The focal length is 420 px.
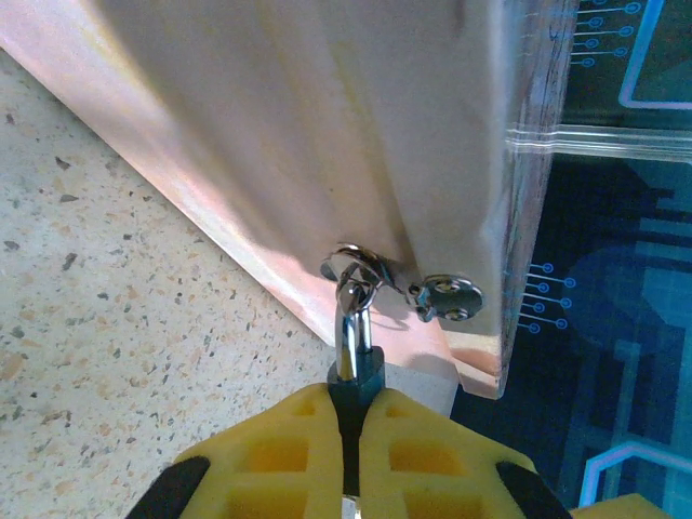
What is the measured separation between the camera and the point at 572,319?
2.292ft

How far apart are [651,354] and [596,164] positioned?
347mm

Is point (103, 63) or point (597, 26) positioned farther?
point (597, 26)

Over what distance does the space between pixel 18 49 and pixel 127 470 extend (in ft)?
0.360

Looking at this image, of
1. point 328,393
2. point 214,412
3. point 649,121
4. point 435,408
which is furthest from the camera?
point 649,121

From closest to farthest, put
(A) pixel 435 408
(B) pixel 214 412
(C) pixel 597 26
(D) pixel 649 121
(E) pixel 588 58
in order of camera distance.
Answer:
1. (B) pixel 214 412
2. (A) pixel 435 408
3. (C) pixel 597 26
4. (E) pixel 588 58
5. (D) pixel 649 121

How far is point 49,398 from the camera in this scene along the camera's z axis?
97 millimetres

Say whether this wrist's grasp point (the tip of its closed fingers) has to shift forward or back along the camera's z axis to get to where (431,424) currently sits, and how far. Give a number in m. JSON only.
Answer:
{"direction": "back", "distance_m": 0.020}

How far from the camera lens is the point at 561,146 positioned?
0.788 m

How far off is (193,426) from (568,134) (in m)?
0.839

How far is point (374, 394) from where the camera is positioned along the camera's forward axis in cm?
8.5

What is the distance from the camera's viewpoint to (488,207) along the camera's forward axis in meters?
0.062

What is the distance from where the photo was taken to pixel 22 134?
0.083m

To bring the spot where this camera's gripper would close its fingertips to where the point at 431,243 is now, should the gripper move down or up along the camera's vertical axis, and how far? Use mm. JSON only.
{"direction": "up", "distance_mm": 37}

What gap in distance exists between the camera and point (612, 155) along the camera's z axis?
2.487 ft

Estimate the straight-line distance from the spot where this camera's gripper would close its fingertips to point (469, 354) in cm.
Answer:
5.4

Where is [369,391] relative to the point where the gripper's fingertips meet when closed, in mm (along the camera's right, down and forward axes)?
(3, -8, -9)

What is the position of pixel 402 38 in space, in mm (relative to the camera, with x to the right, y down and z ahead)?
(6, -23, 44)

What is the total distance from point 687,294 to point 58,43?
0.828 m

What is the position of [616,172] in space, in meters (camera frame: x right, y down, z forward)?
(0.490, -0.156, 0.754)

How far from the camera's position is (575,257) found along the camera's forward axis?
28.74 inches

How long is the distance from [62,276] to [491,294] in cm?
9.5

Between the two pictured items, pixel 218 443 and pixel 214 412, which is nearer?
pixel 218 443

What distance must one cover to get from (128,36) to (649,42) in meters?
0.736

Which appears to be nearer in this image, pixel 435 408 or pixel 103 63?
pixel 103 63

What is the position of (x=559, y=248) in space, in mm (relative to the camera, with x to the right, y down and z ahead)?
(381, -19, 746)

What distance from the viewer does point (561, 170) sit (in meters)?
0.794
